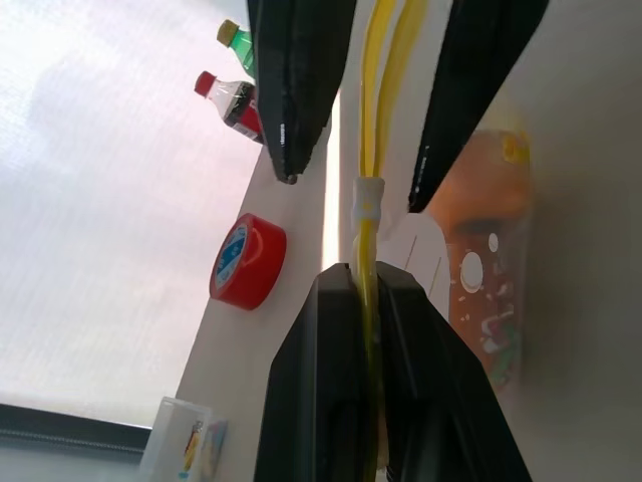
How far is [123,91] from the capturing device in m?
0.796

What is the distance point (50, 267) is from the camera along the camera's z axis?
0.726 metres

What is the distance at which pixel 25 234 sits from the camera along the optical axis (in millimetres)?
707

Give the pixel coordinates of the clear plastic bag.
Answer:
[426,251]

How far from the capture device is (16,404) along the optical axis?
2.280ft

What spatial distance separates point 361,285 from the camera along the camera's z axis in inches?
3.15

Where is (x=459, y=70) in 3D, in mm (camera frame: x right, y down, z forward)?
(26, -32, 73)

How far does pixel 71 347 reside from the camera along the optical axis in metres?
0.742

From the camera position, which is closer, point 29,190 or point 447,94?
point 447,94

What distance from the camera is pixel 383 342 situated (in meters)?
0.072

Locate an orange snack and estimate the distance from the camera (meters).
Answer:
(484,271), 0.175 meters

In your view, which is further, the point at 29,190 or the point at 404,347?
the point at 29,190

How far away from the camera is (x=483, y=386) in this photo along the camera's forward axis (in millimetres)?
62

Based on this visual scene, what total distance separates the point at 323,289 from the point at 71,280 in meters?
0.822

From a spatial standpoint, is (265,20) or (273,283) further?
(273,283)

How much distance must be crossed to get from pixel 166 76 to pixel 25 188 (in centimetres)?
35.3

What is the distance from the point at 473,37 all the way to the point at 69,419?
890 millimetres

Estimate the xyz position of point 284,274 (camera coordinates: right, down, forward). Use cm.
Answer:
(-4.1, 3.9, 44.7)
